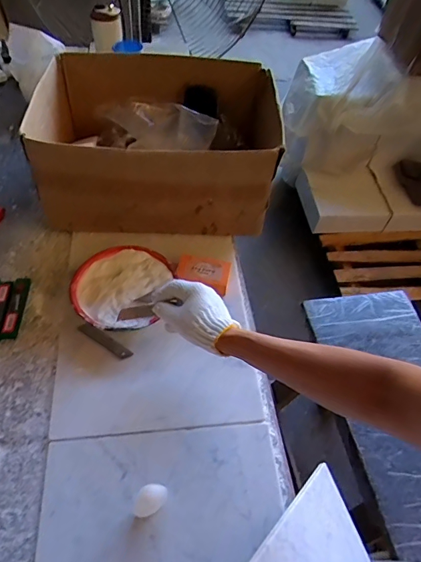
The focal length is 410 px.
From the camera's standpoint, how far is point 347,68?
148.1cm

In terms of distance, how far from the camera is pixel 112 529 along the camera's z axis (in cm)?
50.2

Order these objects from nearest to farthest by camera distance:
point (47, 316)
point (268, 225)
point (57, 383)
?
point (57, 383) < point (47, 316) < point (268, 225)

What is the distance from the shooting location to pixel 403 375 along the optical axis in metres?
0.386

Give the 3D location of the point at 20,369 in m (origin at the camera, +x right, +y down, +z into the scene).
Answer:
(-0.291, 0.136, 0.633)

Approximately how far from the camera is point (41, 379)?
2.049 ft

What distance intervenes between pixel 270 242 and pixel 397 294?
71.8 cm

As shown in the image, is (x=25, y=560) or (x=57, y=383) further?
(x=57, y=383)

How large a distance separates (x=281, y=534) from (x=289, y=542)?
1.3 centimetres

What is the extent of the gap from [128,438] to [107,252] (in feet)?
0.996

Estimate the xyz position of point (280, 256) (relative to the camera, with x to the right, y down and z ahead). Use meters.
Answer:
(0.267, -0.095, 1.572)

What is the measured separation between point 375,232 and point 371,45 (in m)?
0.666

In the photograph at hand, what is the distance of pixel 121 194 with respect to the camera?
0.698 metres

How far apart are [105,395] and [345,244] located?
4.264ft

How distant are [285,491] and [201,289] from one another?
292 millimetres

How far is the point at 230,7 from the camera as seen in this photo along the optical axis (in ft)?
6.213

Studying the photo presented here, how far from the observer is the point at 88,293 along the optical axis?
2.174ft

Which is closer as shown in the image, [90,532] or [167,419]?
[90,532]

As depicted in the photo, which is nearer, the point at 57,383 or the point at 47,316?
the point at 57,383

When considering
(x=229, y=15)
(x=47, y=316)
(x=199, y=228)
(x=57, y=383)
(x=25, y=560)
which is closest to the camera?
(x=25, y=560)

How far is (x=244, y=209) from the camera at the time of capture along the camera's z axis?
0.738 m

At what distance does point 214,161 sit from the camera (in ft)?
2.063

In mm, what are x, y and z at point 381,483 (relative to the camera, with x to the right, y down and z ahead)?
(289, 343, 702)
